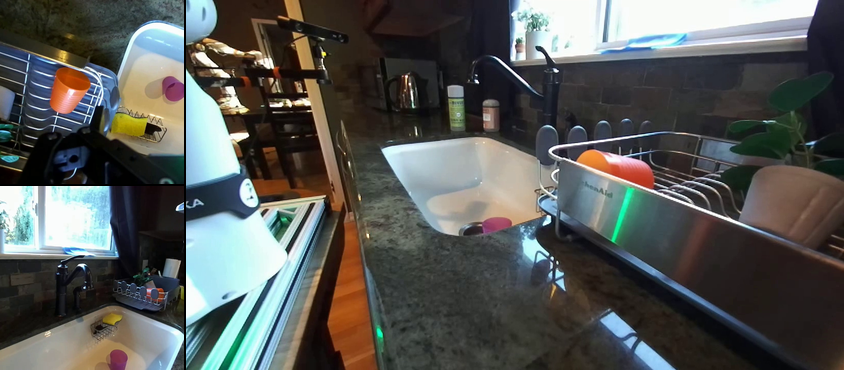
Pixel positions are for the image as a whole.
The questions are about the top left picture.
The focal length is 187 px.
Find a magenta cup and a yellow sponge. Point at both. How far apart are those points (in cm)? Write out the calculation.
Magenta cup: at (175, 89), depth ≈ 68.7 cm
Yellow sponge: at (128, 125), depth ≈ 63.3 cm
Offset across the image ≈ 21.3 cm
Depth offset = 68.7 − 63.3 = 5.4 cm
Total distance = √(offset across the image² + depth offset²) = √(21.3² + 5.4²) = 22.0 cm
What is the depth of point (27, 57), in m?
0.42
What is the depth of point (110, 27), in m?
0.44
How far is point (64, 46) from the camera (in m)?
0.46
